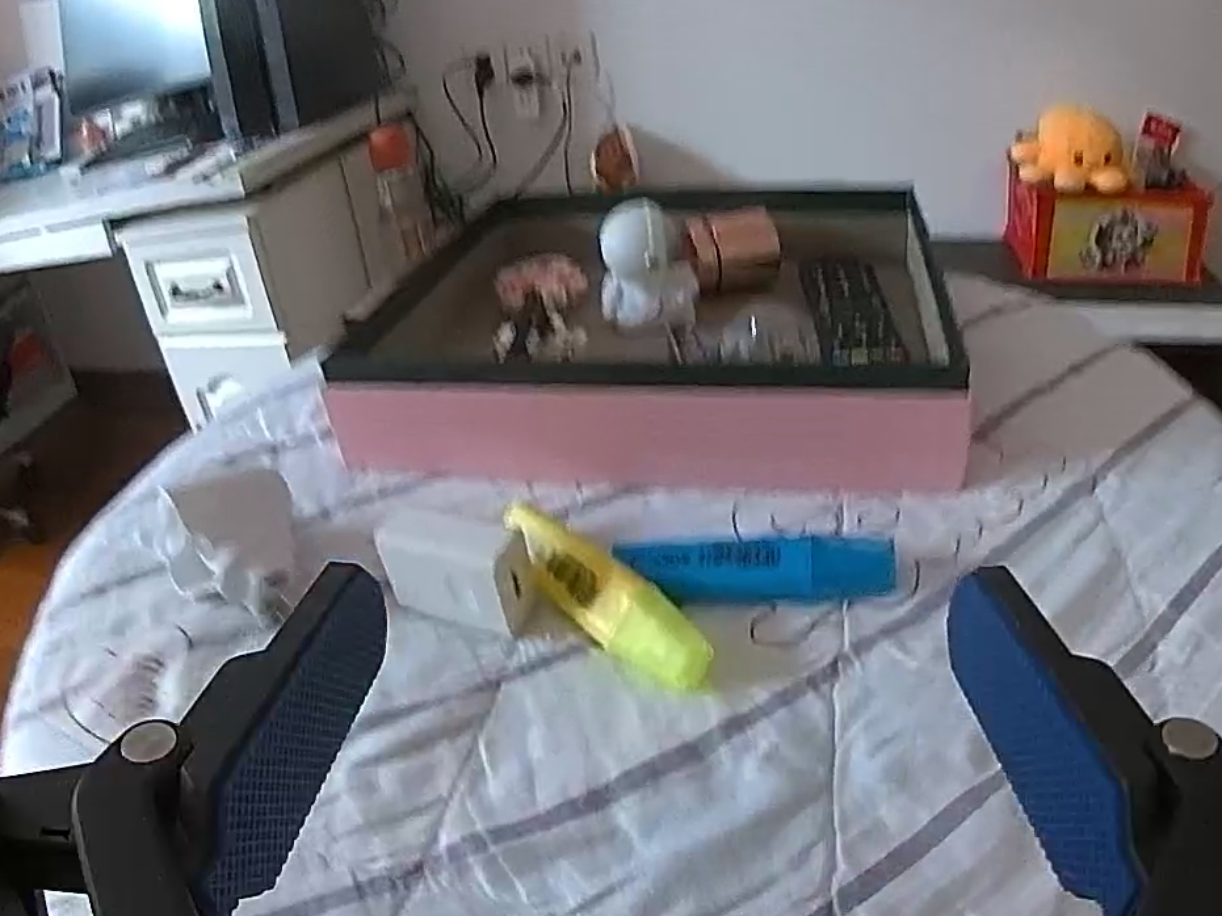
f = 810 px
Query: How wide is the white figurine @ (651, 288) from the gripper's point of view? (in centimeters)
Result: 4.4 cm.
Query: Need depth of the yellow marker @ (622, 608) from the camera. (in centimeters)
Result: 25.0 cm.
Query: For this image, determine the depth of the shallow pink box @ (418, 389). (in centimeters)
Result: 33.0 cm.
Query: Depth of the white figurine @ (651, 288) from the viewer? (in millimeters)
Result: 430 mm.
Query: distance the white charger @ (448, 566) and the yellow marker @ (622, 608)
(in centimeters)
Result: 5.9 cm.
